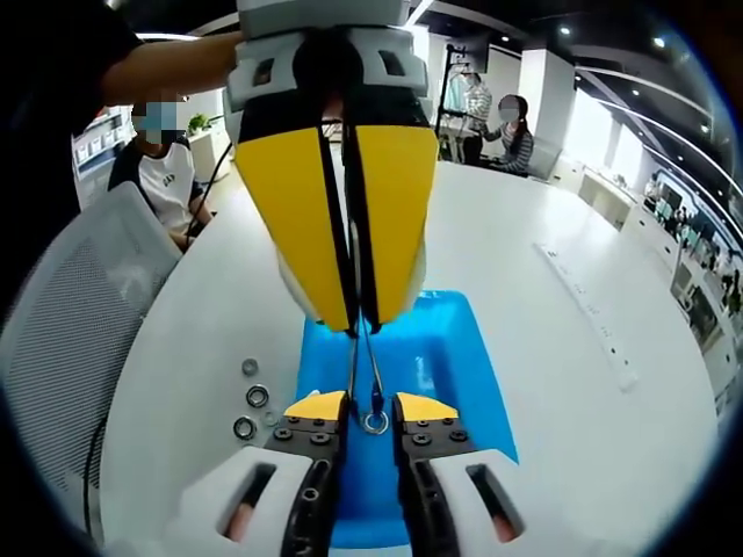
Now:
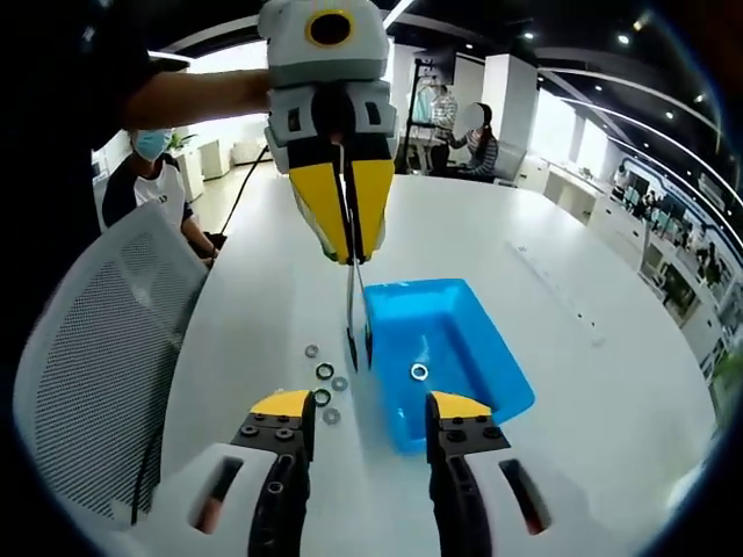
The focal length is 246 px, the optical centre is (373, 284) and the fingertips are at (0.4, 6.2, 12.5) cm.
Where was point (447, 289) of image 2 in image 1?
[444, 306]
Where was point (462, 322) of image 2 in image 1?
[454, 348]
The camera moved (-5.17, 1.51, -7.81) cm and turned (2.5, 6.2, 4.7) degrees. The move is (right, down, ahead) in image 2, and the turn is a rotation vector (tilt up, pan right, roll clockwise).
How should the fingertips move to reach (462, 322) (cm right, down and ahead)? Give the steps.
Match in image 1: (454, 348)
Lens distortion: small
Corrected for the turn = (454, 348) rotated by (-2.5, -6.2, -4.7) degrees = (431, 352)
Parallax in x = 431 - 462 = -31 px
Pixels from centre = 431 - 373 = 58 px
Depth = (focal length * move right - pixels from centre * move ahead) / parallax = (246 * (-5.17) - 58 * (-7.81)) / (-31) = (-1271.82 - (-452.98)) / (-31) = -818.84 / (-31) = 26.4 cm
Right of the camera ~ 10.1 cm
Down from the camera ~ 4.3 cm
From the fingertips = (right, down, depth) - fingertips = (10.1, 4.3, 26.4) - (0.4, 6.2, 12.5) = (9.7, -1.9, 13.9) cm
Would the fingertips close on that exact spot? no
